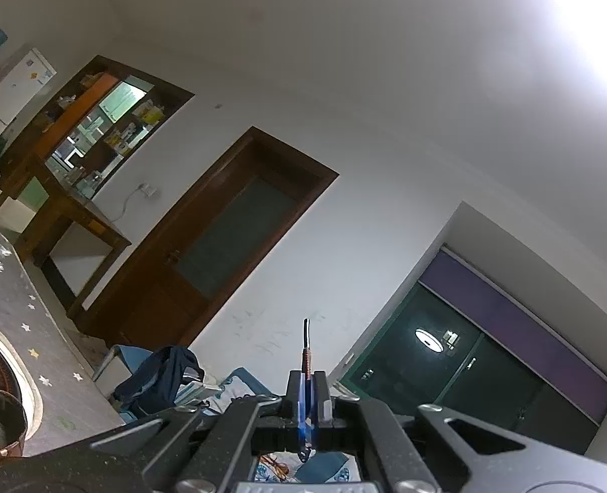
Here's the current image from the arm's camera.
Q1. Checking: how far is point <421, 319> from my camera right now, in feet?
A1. 8.6 feet.

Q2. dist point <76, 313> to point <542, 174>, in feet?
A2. 10.8 feet.

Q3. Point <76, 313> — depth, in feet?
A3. 7.7 feet.

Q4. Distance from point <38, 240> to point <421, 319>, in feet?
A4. 8.7 feet.

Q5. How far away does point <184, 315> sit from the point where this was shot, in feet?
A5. 8.1 feet.

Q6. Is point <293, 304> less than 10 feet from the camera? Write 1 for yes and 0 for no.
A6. 1

